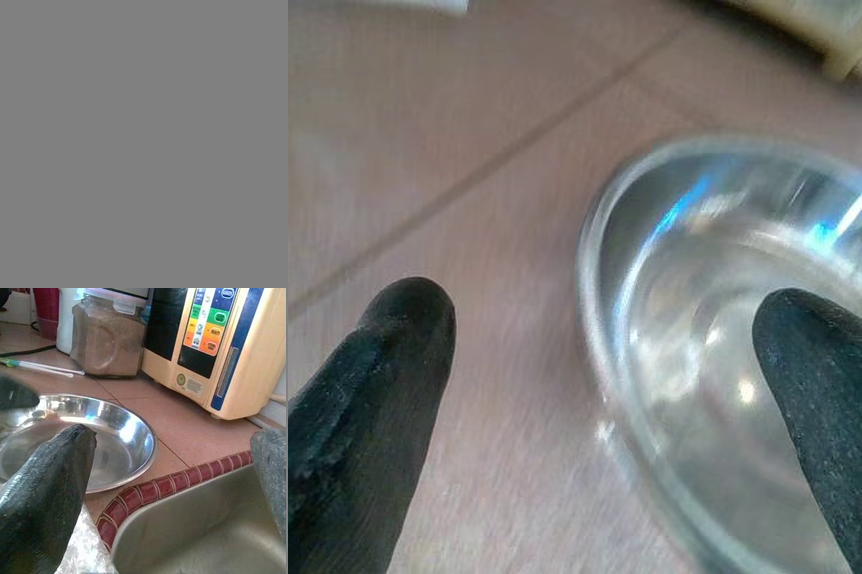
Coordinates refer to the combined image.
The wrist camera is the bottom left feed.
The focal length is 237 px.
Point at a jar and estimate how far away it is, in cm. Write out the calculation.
Position in the image: (109, 333)
Edges: (73, 329), (143, 336)
Size in pixels = √((143 - 73)² + (336 - 329)²) = 70 px
Actual size ≈ 12.6 cm
Distance = focal length · actual size / size in pixels = 237 · 12.6 / 70 = 42.7 cm
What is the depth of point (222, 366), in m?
0.322
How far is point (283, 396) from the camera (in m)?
0.419
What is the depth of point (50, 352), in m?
0.505
